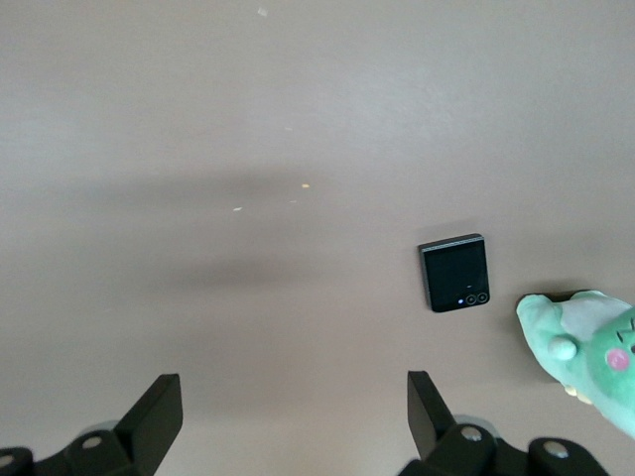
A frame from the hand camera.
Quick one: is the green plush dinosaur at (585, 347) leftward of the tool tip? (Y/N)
N.
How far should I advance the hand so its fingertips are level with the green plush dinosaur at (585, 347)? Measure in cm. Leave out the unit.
18.6
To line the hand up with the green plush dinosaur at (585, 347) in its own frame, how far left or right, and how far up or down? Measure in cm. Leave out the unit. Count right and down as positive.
[26.3, 6.4]
